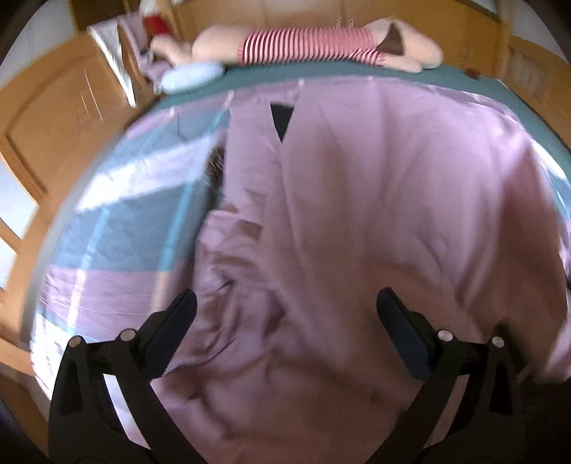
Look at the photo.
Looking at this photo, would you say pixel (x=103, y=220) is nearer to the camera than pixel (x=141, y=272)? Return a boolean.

false

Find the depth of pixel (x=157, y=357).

6.0 cm

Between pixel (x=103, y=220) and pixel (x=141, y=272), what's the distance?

20.1 cm

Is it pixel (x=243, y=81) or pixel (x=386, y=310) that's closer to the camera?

pixel (x=386, y=310)

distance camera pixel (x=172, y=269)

23.2 cm

